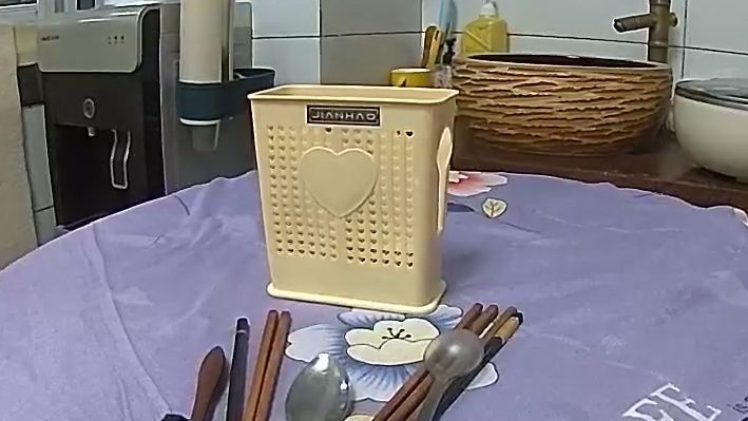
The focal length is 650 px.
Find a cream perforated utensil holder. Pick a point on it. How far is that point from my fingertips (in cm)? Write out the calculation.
Where the fingertips would meet: at (468, 407), depth: about 12.9 cm
Cream perforated utensil holder: at (356, 165), depth: about 43.7 cm
Forward = object depth - fingertip depth = 43.7 - 12.9 = 30.8 cm
Right of the fingertips: about -7.4 cm
Down from the fingertips: about -8.0 cm
Straight-line distance = sqrt(forward^2 + right^2 + down^2) = sqrt(30.8^2 + (-7.4)^2 + (-8.0)^2) = 32.7 cm
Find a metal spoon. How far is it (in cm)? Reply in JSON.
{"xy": [320, 394], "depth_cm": 34.2}
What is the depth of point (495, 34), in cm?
132.9
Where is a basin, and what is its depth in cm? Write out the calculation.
Pixel: (537, 102)
Edges: (562, 55), (562, 152)
Apparent size = 152 - 55 = 97 px
Real size: about 14.9 cm
Depth = focal length * real size / apparent size = 650 * 14.9 / 97 = 99.8 cm
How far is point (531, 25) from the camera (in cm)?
135.3
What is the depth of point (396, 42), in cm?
134.5
